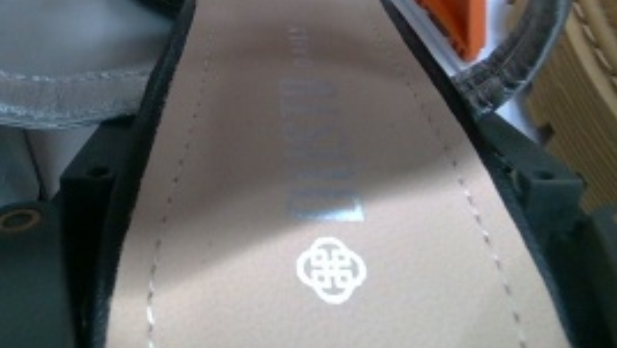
- What's the distance to the spot at pixel (514, 3) from the camera position?
- The camera is 180 mm from the spot at pixel (514, 3).
- Where along the depth axis is the black strappy sandal located at (286, 93), counting from the camera?
- I'd say 85 mm.
- What's the camera depth reading for the spot at pixel (602, 289)?
- I'd say 67 mm.
- Camera-to-spot at pixel (348, 102) range?
- The spot at pixel (348, 102) sits about 84 mm away.
- From the camera's viewpoint, is the spot at pixel (431, 72) closer in than the spot at pixel (351, 328)? Write 1 for yes and 0 for no.
- 0
- How far into the scene is the spot at pixel (489, 183), counting from the camera?
- Roughly 76 mm from the viewpoint.
- Give me the range from the camera to the spot at pixel (189, 127).
- Looks like 78 mm.
- what is distance between the spot at pixel (431, 72) and the black strappy sandal located at (286, 93)
- It comes to 28 mm.
